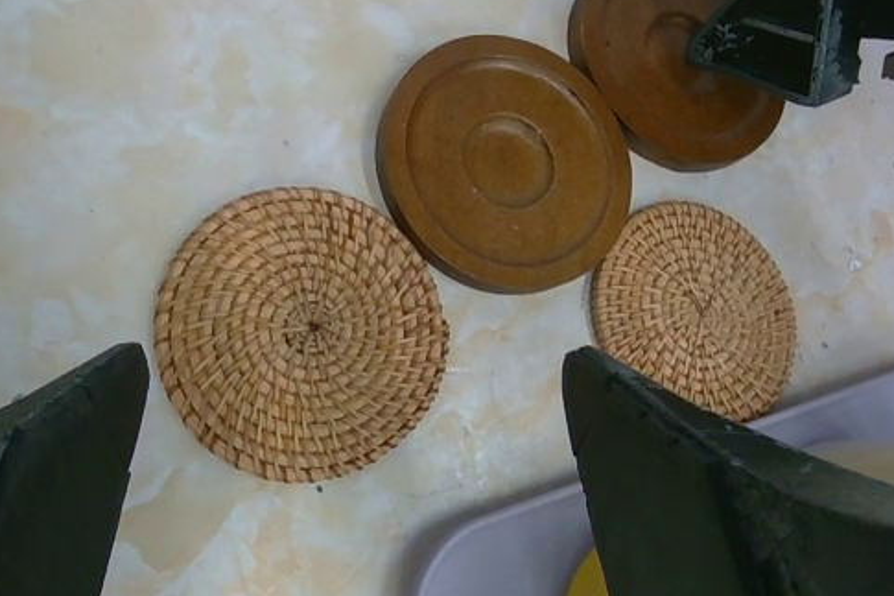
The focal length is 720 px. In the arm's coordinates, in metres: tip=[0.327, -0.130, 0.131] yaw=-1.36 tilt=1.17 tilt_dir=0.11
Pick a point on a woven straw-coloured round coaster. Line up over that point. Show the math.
Woven straw-coloured round coaster: at (301, 327)
Going straight down, the gripper lands at: (287, 415)
Gap right in the image: about 0.004 m
Gap up in the image: about 0.032 m
Image right, in the arm's axes = (cos(yaw), sin(yaw)) = (cos(-1.36), sin(-1.36)) = (0.209, -0.978)
Image up, in the arm's axes = (-sin(yaw), cos(yaw)) = (0.978, 0.209)
Move = gap right * image right + gap up * image up = 0.004 * (0.209, -0.978) + 0.032 * (0.978, 0.209) = (0.032, 0.003) m
New position = tip + move = (0.327, -0.130) + (0.032, 0.003) = (0.359, -0.127) m
Length of the move = sqrt(0.032^2 + 0.003^2) = 0.032 m
Lined up to begin with (within 0.02 m)? 0.032 >= 0.02, so no
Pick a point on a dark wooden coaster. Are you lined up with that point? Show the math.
Dark wooden coaster: at (502, 152)
Going straight down, the gripper lands at: (287, 415)
Gap right in the image: about 0.084 m
Gap up in the image: about 0.108 m
Image right, in the arm's axes = (cos(yaw), sin(yaw)) = (cos(-1.36), sin(-1.36)) = (0.209, -0.978)
Image up, in the arm's axes = (-sin(yaw), cos(yaw)) = (0.978, 0.209)
Move = gap right * image right + gap up * image up = 0.084 * (0.209, -0.978) + 0.108 * (0.978, 0.209) = (0.123, -0.060) m
New position = tip + move = (0.327, -0.130) + (0.123, -0.060) = (0.450, -0.190) m
Length of the move = sqrt(0.123^2 + (-0.060)^2) = 0.137 m
Lined up (within 0.02 m)? 0.137 >= 0.02, so no
